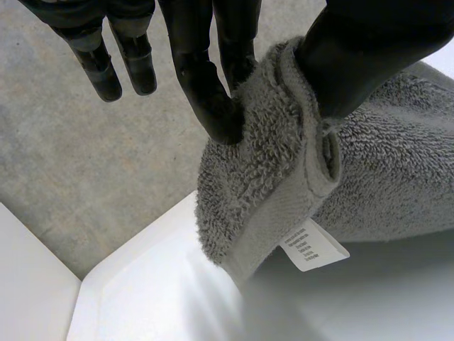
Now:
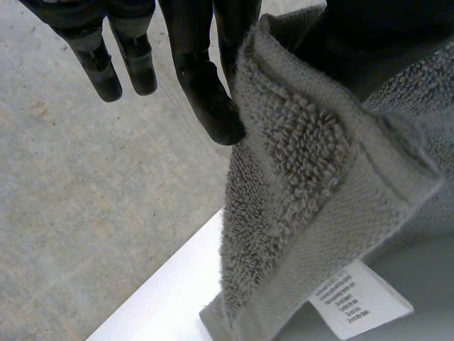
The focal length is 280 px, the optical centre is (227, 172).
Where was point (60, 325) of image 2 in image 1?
[95, 237]
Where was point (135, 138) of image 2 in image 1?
[162, 87]
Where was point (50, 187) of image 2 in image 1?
[88, 125]
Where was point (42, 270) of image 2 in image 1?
[81, 193]
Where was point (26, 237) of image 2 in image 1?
[69, 165]
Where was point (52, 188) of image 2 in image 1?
[89, 127]
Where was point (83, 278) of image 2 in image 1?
[113, 204]
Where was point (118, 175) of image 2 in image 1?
[144, 120]
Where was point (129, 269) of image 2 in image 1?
[150, 202]
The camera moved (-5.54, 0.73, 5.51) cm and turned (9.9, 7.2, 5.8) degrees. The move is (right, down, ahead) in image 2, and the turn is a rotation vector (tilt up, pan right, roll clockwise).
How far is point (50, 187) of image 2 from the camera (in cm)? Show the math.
In image 1: (88, 125)
Lens distortion: small
Without the rotation = (88, 125) rotated by (-9.9, -7.2, -5.8) degrees = (41, 189)
Disparity in x = 41 - 50 = -9 px, too small to triangulate
Depth by eye ~ 54.4 cm
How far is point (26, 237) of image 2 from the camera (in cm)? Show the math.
In image 1: (69, 165)
Lens distortion: small
Without the rotation = (69, 165) rotated by (-9.9, -7.2, -5.8) degrees = (18, 235)
Disparity in x = 18 - 26 = -8 px, too small to triangulate
Depth by eye ~ 52.2 cm
